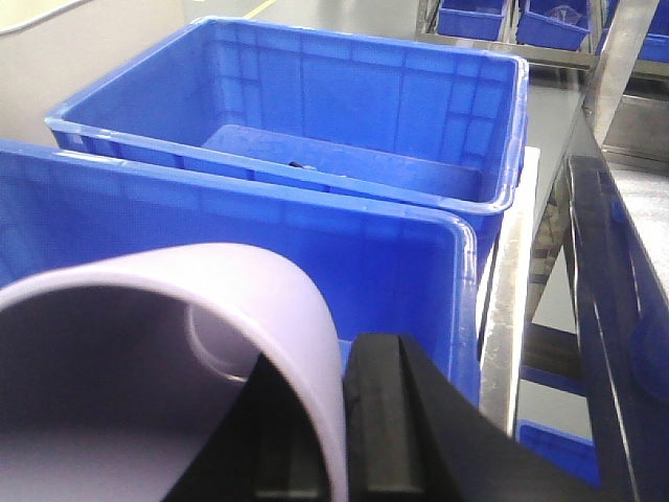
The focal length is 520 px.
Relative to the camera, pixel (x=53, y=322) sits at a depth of 11.1 cm.
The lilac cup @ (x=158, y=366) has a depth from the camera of 14.8 cm.
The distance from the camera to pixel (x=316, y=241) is 41.1 cm.
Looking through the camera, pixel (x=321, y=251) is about 41.7 cm away.
